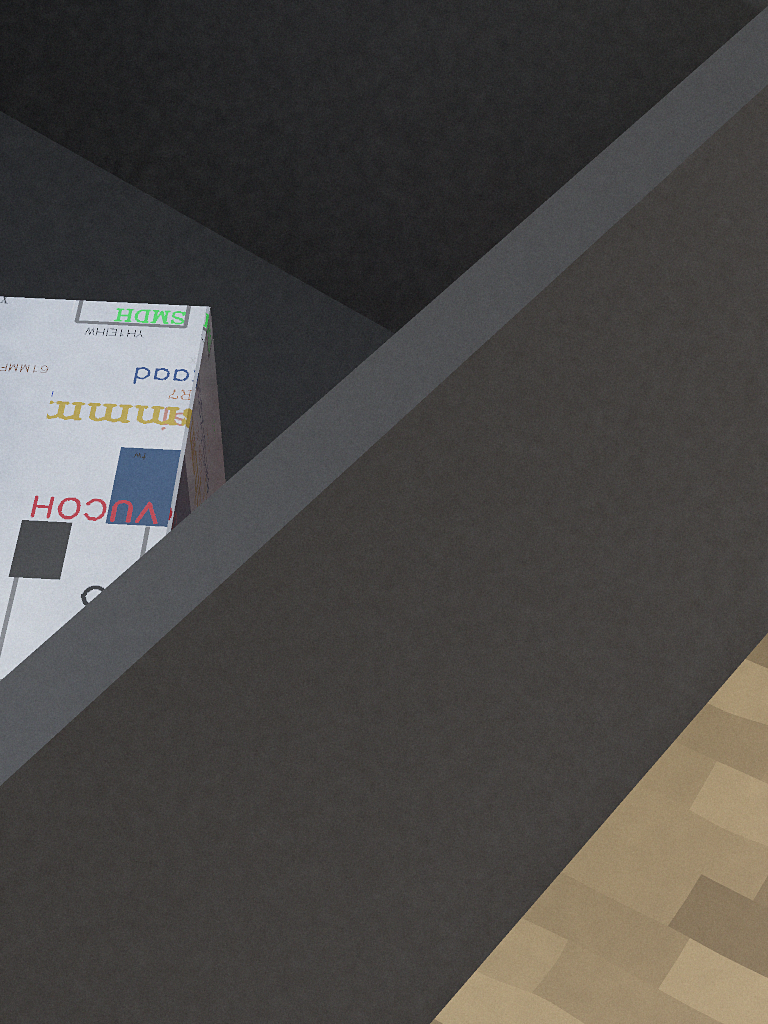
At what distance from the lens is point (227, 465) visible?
61.9 centimetres

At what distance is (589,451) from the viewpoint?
406mm

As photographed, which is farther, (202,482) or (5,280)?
(5,280)

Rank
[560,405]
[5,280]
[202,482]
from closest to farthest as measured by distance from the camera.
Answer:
[560,405] < [202,482] < [5,280]

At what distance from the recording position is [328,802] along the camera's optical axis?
1.271 feet

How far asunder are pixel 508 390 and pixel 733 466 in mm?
136

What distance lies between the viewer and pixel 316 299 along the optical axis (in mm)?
664

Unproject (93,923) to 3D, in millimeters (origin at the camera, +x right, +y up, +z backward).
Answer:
(-45, -64, -334)

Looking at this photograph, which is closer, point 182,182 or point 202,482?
point 202,482

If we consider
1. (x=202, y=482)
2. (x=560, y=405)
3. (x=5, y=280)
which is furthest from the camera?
(x=5, y=280)

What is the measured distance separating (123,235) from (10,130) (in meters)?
0.067

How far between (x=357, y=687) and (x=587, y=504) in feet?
0.239

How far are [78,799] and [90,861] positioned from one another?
0.67 inches

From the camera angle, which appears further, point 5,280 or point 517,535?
point 5,280

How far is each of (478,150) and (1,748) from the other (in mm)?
322

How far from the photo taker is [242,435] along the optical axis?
0.627m

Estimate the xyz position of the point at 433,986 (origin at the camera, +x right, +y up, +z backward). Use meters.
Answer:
(0.011, -0.110, -0.495)

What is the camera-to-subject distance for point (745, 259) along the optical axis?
1.390 ft

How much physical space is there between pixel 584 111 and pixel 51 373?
0.492ft

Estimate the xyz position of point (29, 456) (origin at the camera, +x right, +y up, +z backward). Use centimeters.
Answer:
(-8.2, 1.3, -49.6)

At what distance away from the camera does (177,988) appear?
37.3 centimetres

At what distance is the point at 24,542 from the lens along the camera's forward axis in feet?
1.571

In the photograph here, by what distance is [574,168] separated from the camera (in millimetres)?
557
